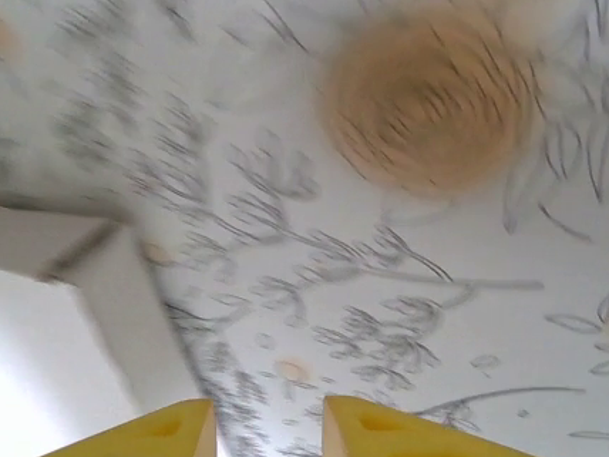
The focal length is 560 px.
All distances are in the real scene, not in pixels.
distance from the spot at <131, 37> to the spot at <450, 23> is roughly 66 mm
The direct distance between the spot at <569, 222> and the spot at <56, 120> works out to 122 mm.
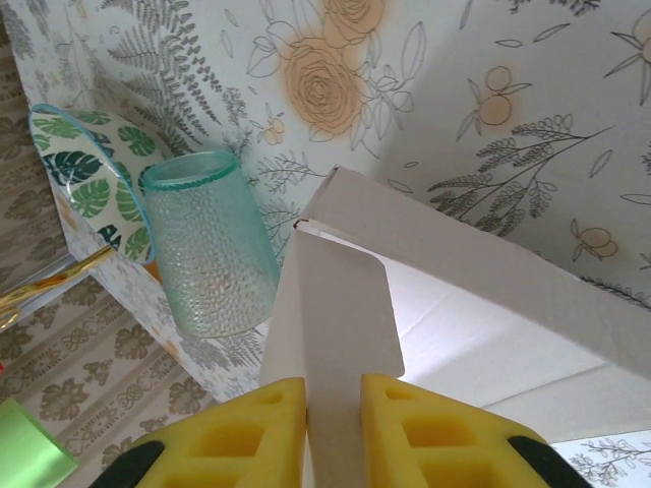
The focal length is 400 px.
distance from the spot at <532, 223> to the spot at <72, 174> is roughly 321 mm
The direct distance between the spot at <392, 85> and the spot at <419, 220> works out to 63 mm.
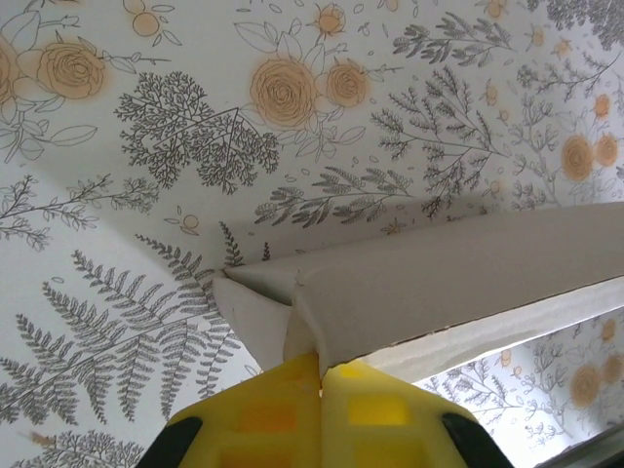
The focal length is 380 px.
distance from the spot at <168, 381> to the spot at <472, 38> is roughly 300 mm
The direct distance between the spot at <129, 430> and the spot at <489, 161> works out to 290 mm.
